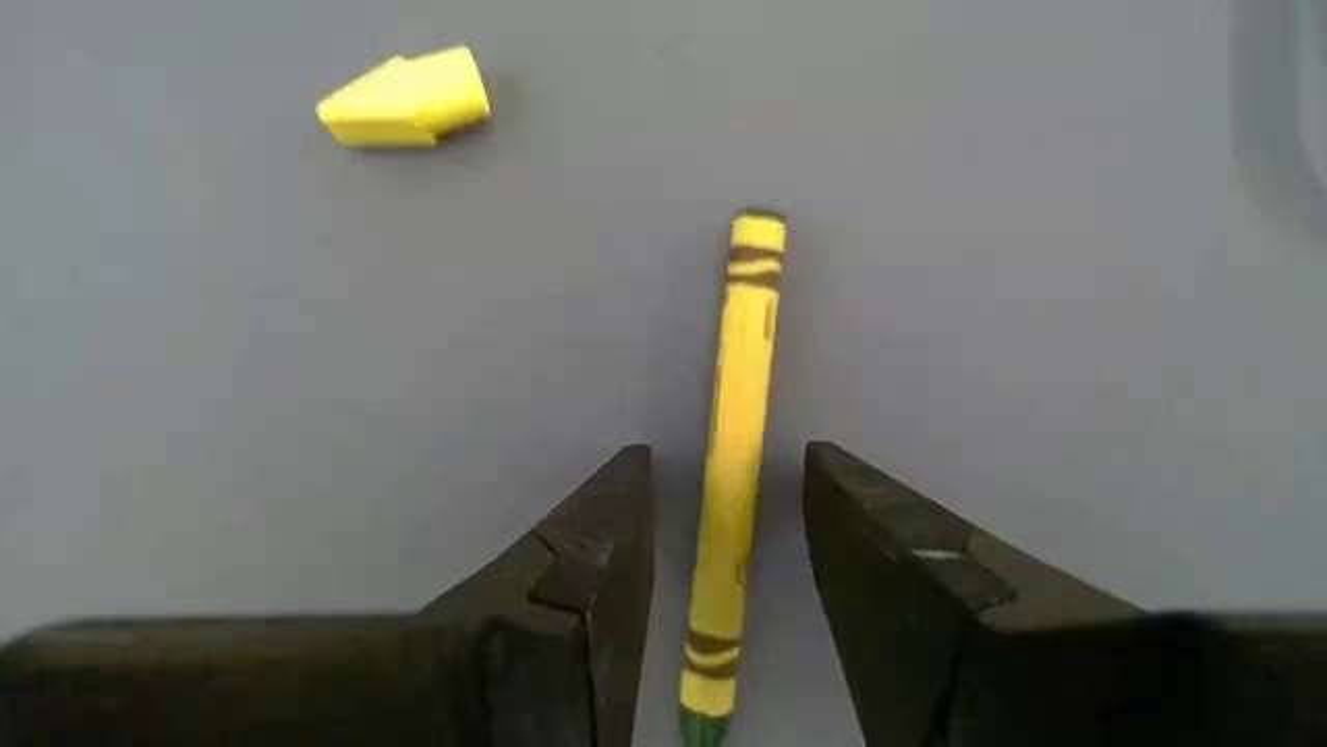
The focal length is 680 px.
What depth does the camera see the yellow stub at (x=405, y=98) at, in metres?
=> Depth: 0.104 metres.
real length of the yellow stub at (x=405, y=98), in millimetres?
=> That's around 26 millimetres.
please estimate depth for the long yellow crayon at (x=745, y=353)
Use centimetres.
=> Roughly 10.7 centimetres.
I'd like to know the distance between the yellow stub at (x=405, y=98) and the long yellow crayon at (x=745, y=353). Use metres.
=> Somewhere around 0.066 metres.
